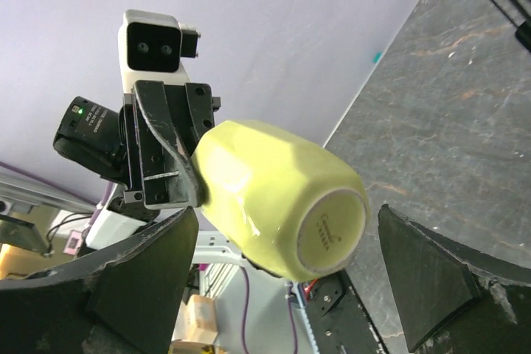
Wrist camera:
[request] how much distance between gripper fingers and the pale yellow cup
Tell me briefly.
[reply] The distance from the fingertips to the pale yellow cup is 0.5 cm.
